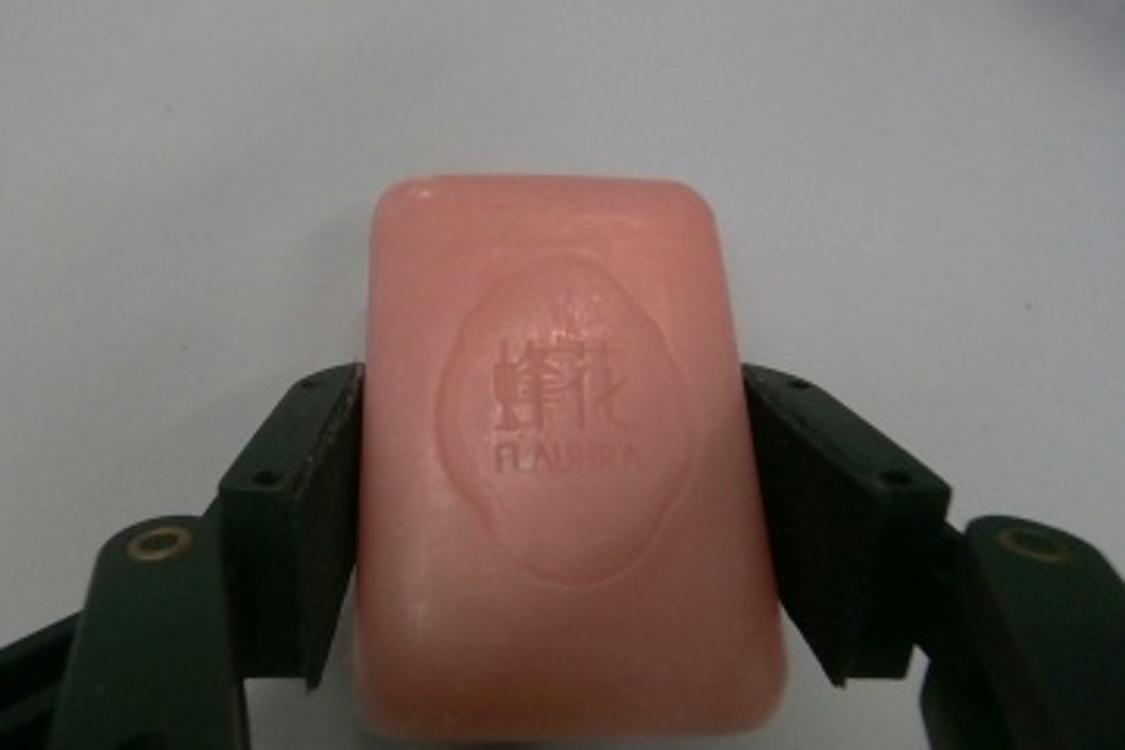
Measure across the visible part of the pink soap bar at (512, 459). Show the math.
True size ~ 4.7 cm
Opposite edges: (364, 459), (751, 459)
Size in pixels = 751 - 364 = 387 px
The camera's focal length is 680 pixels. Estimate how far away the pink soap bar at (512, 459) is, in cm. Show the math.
Distance from the camera = focal length * true size / size in pixels = 680 * 4.7 / 387 = 8.3 cm
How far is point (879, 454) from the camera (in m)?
0.072
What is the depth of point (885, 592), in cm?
6.9
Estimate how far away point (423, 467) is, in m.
0.080
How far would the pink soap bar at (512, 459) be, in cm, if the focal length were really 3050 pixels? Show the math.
Distance from the camera = focal length * true size / size in pixels = 3050 * 4.7 / 387 = 37.0 cm
